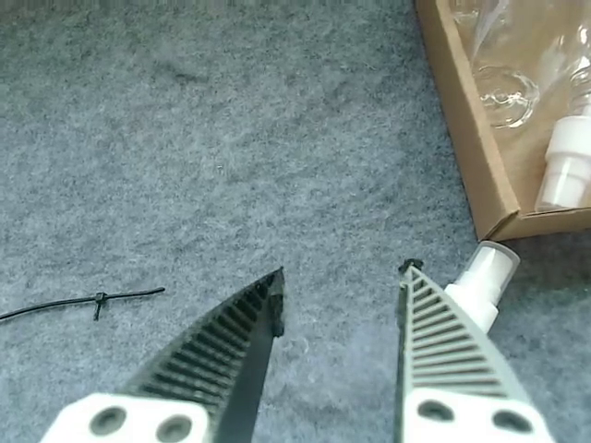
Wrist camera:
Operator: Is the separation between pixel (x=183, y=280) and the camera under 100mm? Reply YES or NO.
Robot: NO
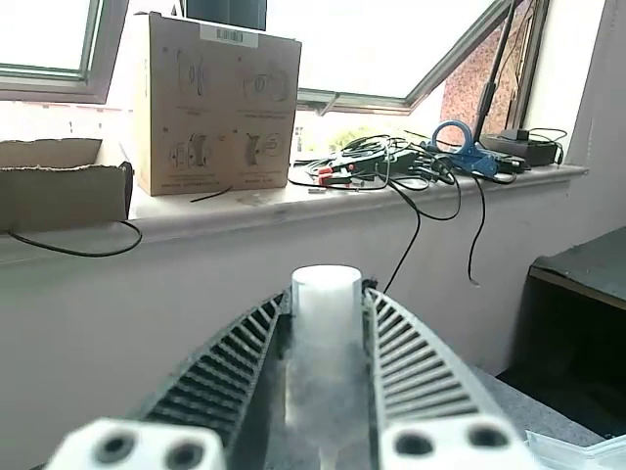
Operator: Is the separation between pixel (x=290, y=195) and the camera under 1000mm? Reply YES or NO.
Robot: YES
